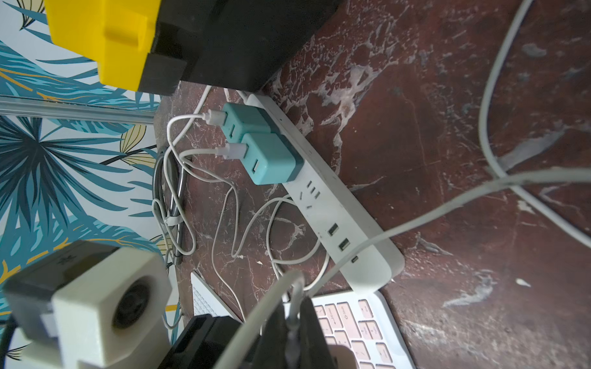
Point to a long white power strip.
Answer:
(338,208)

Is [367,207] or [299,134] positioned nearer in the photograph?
[367,207]

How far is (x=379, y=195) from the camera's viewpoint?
18.0 cm

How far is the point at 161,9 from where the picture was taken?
12.8 centimetres

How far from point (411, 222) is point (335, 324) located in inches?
4.96

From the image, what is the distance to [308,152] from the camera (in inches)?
8.37

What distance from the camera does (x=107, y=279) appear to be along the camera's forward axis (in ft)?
0.274

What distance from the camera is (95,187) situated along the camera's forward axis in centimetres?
60.7

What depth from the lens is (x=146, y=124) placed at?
0.726m

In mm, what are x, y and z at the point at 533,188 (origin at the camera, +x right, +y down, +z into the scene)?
(127, 2, 119)

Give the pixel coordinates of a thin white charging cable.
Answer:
(439, 211)

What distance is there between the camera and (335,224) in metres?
0.183

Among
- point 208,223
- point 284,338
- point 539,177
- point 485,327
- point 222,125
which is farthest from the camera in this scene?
point 208,223

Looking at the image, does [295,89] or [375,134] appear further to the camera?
[295,89]

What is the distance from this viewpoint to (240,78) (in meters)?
0.234

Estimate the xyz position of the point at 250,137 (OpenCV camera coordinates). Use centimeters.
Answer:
(-3.8, -3.7, 18.2)

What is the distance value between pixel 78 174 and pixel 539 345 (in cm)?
87.8

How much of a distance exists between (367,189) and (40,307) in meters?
0.191

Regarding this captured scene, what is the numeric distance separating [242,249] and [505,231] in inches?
12.15
